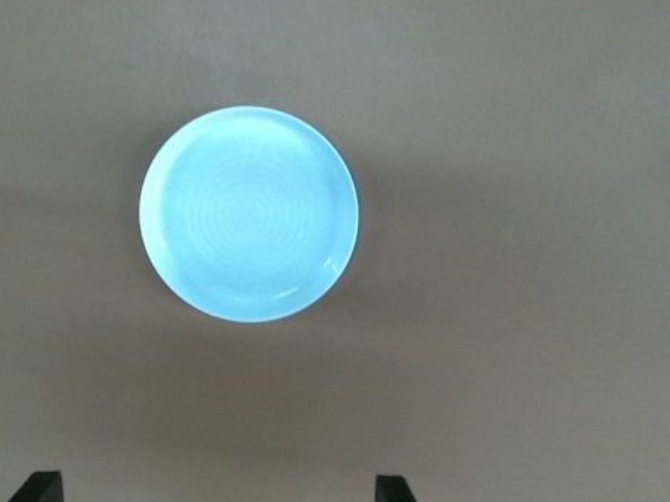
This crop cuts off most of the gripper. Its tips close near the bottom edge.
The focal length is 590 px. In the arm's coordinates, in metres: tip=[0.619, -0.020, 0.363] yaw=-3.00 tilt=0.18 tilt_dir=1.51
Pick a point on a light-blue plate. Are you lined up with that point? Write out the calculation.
Light-blue plate: at (248, 204)
Where the gripper would land: (262, 231)
Gap right in the image ≈ -0.012 m
Gap up in the image ≈ 0.024 m
Image right, in the arm's axes = (cos(yaw), sin(yaw)) = (cos(-3.00), sin(-3.00)) = (-0.990, -0.141)
Image up, in the arm's axes = (-sin(yaw), cos(yaw)) = (0.141, -0.990)
Move = gap right · image right + gap up · image up = -0.012 · (-0.990, -0.141) + 0.024 · (0.141, -0.990) = (0.015, -0.022) m
New position = tip + move = (0.619, -0.020) + (0.015, -0.022) = (0.634, -0.042) m
Length of the move = √(0.015² + (-0.022)²) = 0.027 m
Lined up (within 0.02 m)? 0.027 ≥ 0.02, so no
